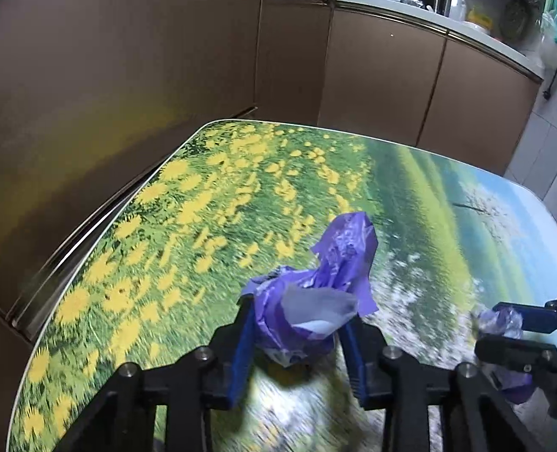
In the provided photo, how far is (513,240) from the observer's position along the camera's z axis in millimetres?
203

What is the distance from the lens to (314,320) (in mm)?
89

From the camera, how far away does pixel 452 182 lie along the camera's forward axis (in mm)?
275

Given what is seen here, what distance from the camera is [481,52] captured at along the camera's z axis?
0.578 metres

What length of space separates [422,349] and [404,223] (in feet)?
0.384

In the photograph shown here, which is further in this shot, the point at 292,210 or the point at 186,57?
the point at 186,57

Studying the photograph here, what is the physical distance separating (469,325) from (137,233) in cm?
26.4

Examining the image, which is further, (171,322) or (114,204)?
(114,204)

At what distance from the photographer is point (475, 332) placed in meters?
0.132

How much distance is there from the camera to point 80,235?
225 millimetres

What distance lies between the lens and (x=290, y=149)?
11.71 inches

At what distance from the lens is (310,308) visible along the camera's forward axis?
0.092 m

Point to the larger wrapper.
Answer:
[323,289]

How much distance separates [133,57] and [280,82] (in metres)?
0.462

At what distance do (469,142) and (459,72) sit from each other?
30.4 cm

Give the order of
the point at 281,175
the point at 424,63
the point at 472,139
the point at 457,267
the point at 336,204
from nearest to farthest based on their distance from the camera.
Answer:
1. the point at 457,267
2. the point at 336,204
3. the point at 281,175
4. the point at 424,63
5. the point at 472,139

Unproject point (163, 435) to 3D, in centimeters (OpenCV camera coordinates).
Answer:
(-6.2, 10.4, 9.0)

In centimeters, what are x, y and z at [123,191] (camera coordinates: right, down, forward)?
(-18.8, -4.3, 27.3)
